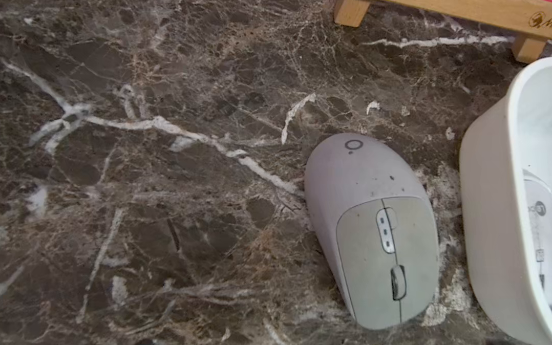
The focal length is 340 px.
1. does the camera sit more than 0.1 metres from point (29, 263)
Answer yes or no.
yes
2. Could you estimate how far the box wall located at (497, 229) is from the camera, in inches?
Approximately 6.8 inches.
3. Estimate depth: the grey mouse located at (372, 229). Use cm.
About 17.3 centimetres.
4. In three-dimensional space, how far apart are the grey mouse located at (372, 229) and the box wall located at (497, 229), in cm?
7.1 centimetres or so.
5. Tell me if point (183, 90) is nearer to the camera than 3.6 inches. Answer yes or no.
no
